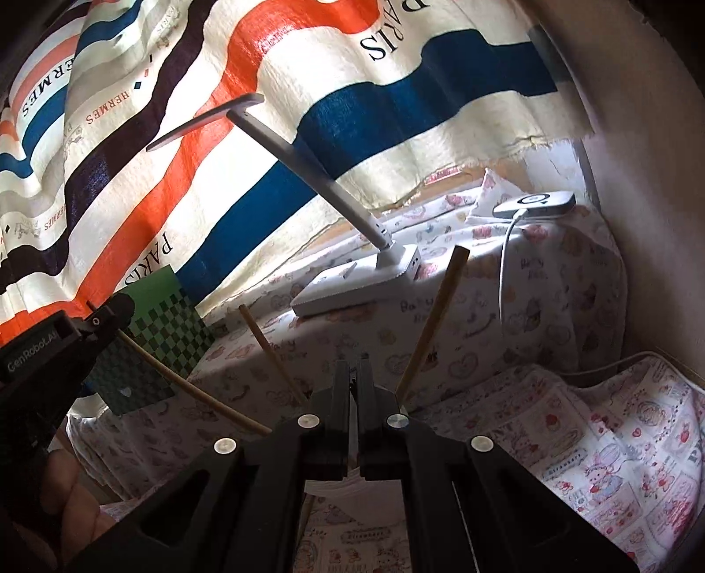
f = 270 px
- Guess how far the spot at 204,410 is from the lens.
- 27.6 cm from the camera.
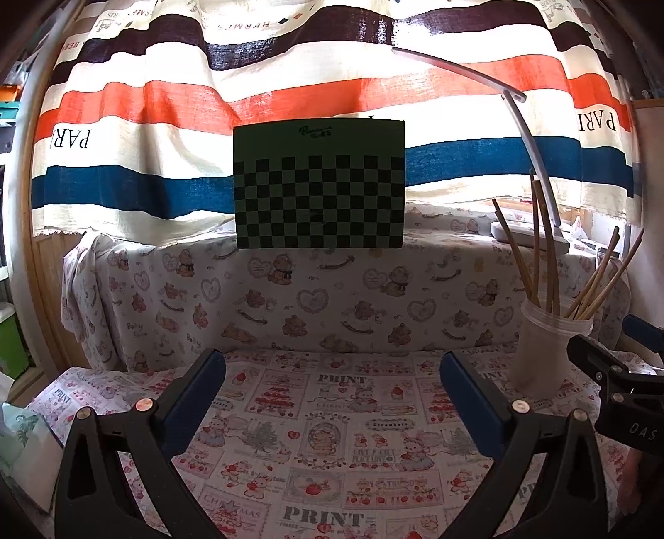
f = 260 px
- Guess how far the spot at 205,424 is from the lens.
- 19.1 cm from the camera.
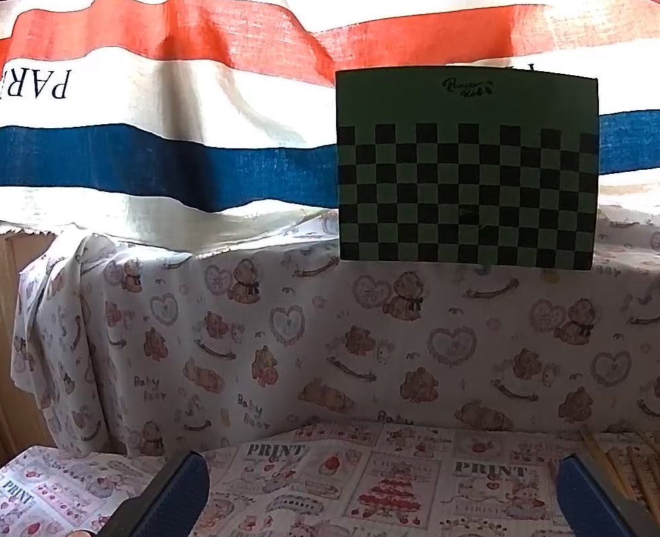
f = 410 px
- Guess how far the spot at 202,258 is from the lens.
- 34.7 cm from the camera.
